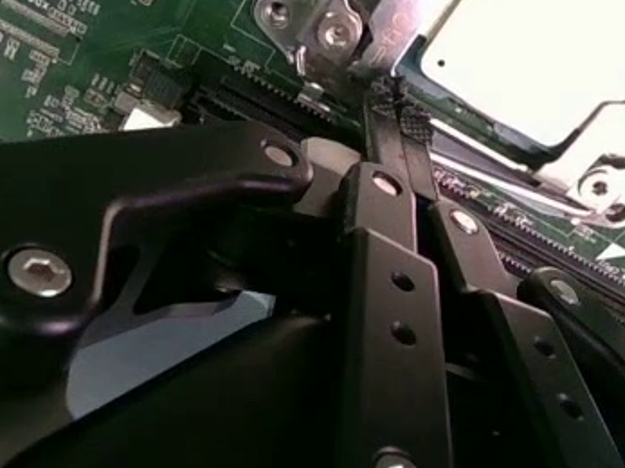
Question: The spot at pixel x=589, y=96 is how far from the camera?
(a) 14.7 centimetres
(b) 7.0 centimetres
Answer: (a) 14.7 centimetres

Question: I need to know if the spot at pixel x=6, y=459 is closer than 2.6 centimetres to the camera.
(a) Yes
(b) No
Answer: (b) No

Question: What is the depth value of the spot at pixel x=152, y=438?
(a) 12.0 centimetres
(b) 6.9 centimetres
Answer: (b) 6.9 centimetres

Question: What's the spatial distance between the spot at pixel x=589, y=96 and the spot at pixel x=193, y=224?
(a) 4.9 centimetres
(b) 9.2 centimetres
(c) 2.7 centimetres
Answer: (b) 9.2 centimetres

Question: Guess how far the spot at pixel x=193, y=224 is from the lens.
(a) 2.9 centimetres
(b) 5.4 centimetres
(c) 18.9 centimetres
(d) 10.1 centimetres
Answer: (d) 10.1 centimetres

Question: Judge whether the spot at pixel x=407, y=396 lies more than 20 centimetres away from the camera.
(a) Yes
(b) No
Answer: (b) No

